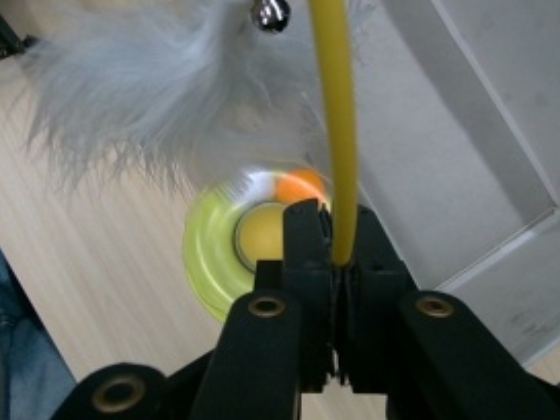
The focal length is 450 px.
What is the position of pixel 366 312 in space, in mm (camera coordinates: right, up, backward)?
(16, -18, -80)

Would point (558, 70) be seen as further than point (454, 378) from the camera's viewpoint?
Yes

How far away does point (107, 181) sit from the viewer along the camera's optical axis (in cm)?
46.3

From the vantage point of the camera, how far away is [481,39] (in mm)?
498

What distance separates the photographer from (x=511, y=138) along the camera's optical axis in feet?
1.68

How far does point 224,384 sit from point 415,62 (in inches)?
20.48

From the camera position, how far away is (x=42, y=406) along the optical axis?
44.6cm

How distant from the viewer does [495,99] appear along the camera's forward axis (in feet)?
1.69

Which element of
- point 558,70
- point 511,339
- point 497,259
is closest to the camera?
point 511,339

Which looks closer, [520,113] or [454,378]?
[454,378]

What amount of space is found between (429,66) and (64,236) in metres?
0.44

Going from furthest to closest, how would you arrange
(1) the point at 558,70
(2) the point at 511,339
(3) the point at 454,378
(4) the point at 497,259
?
1. (4) the point at 497,259
2. (1) the point at 558,70
3. (2) the point at 511,339
4. (3) the point at 454,378

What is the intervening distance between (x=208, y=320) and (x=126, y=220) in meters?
0.13

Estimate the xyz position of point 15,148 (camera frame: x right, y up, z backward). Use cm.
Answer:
(-27.0, 6.3, -45.7)

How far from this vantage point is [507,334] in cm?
33.1

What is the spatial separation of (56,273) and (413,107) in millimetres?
420

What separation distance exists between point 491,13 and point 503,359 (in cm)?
50.6

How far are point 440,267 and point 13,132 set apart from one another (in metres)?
0.47

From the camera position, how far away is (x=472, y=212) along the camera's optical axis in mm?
498

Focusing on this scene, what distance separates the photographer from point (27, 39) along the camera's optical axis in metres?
0.45

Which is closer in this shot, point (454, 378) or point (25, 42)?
point (454, 378)

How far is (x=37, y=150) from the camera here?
1.504 feet

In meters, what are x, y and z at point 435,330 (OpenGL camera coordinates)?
(0.023, -0.018, -0.066)
